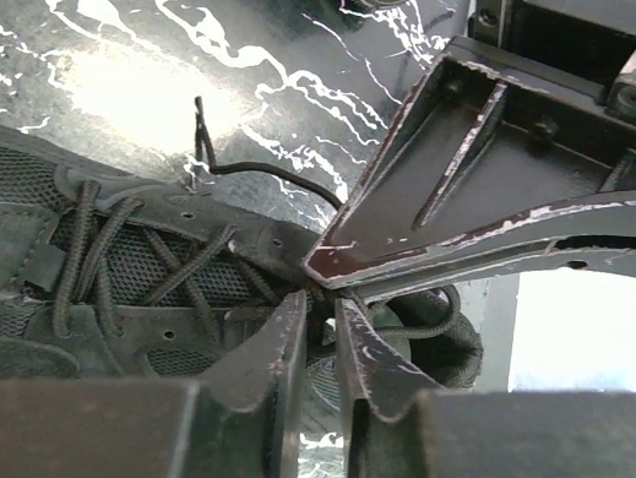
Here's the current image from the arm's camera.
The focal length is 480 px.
The nearer to the camera, of the point at 483,163 and the point at 30,117, is the point at 483,163.
Of the point at 326,126 and the point at 520,98, the camera is closer to the point at 520,98.
Between the point at 70,128 and the point at 254,345, the more distant from the lens is the point at 70,128.
